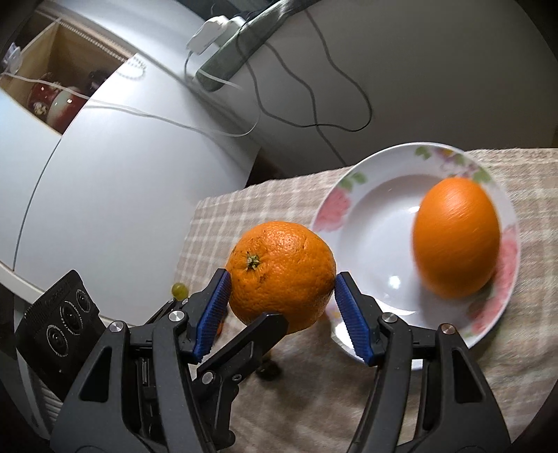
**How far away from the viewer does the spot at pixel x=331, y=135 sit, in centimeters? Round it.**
52 centimeters

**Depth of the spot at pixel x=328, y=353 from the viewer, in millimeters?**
164 millimeters

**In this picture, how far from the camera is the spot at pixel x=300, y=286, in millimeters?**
106 millimeters

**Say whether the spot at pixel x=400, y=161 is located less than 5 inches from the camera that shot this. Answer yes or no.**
no

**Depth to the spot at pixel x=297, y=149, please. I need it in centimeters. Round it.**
63 centimeters

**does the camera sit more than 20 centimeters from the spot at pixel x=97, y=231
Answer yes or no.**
yes

